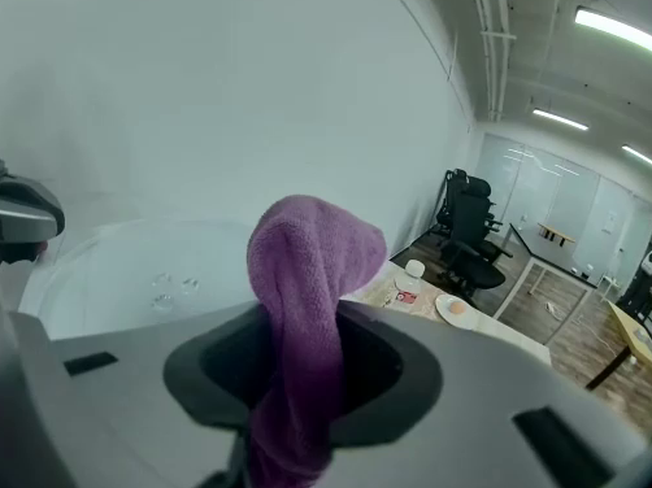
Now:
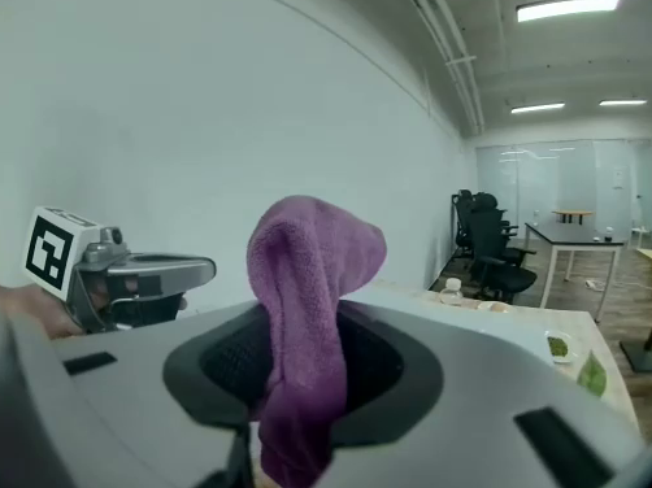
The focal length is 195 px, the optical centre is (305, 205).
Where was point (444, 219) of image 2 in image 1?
[432, 192]
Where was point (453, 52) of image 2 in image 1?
[493, 24]
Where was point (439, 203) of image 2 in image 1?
[432, 173]
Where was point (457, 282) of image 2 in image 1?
[420, 266]
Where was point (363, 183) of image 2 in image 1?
[349, 125]
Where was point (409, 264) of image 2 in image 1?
[382, 226]
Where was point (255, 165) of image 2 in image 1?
[207, 71]
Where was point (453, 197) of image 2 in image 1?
[448, 173]
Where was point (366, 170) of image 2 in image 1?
[357, 111]
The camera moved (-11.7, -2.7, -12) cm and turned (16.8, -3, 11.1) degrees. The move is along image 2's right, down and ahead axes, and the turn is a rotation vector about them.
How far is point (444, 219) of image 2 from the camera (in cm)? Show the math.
Same point in image 1: (432, 192)
Lens distortion: too large to triangulate
Depth by eye: about 239.6 cm
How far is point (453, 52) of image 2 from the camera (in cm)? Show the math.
Same point in image 1: (493, 24)
Lens distortion: too large to triangulate
Depth by eye: about 151.1 cm
